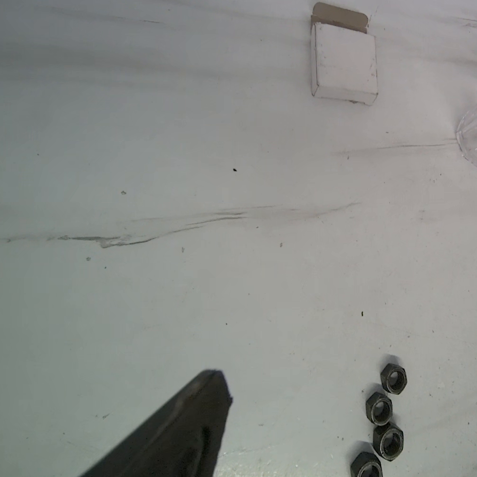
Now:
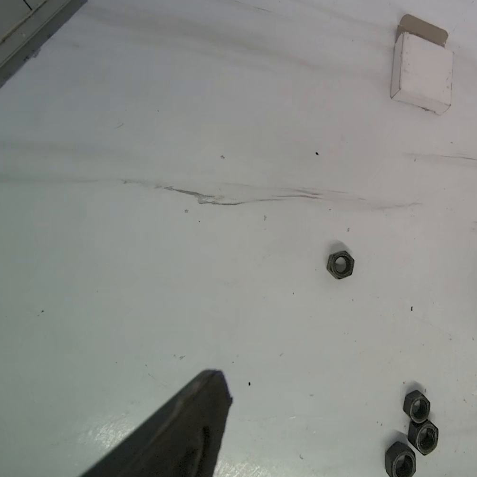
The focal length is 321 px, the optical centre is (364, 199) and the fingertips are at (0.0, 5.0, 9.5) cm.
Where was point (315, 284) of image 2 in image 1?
[250, 309]
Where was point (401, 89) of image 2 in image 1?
[319, 85]
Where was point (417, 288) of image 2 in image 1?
[365, 291]
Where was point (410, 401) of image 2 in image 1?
[371, 405]
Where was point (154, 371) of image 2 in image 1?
[74, 438]
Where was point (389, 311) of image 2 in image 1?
[337, 321]
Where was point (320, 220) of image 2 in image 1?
[247, 240]
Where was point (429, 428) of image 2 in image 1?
[394, 433]
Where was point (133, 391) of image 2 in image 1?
[51, 464]
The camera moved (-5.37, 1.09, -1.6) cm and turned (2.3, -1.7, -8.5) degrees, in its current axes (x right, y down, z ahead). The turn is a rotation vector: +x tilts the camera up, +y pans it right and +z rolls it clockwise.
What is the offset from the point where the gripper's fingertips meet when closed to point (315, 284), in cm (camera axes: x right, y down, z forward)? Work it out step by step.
Match in image 1: (250, 309)
Lens distortion: small
Without the rotation = (250, 309) rotated by (-2.3, 1.7, 8.5) degrees = (243, 305)
Shift in x = 243 - 315 = -72 px
Pixels from centre = 243 - 364 = -121 px
Depth = (focal length * move right - pixels from centre * move ahead) / shift = (321 * (-5.37) - (-121) * (-1.6)) / (-72) = (-1723.77 - 193.6) / (-72) = -1917.37 / (-72) = 26.6 cm
Right of the camera ≈ -4.1 cm
Down from the camera ≈ 6.7 cm
From the fingertips = (right, down, depth) - fingertips = (-4.1, 6.7, 26.6) - (0.0, 5.0, 9.5) = (-4.1, 1.7, 17.1) cm
Between the fingers? no
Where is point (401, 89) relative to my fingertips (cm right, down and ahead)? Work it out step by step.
Match in image 1: (319, 85)
Lens distortion: small
Without the rotation = (319, 85) rotated by (-2.3, 1.7, 8.5) degrees = (345, 95)
Shift in x = 345 - 401 = -56 px
Pixels from centre = 345 - 364 = -19 px
Depth = (focal length * move right - pixels from centre * move ahead) / shift = (321 * (-5.37) - (-19) * (-1.6)) / (-56) = (-1723.77 - 30.4) / (-56) = -1754.17 / (-56) = 31.3 cm
Right of the camera ≈ 3.5 cm
Down from the camera ≈ -10.0 cm
From the fingertips = (right, down, depth) - fingertips = (3.5, -10.0, 31.3) - (0.0, 5.0, 9.5) = (3.5, -15.0, 21.8) cm
Between the fingers? no
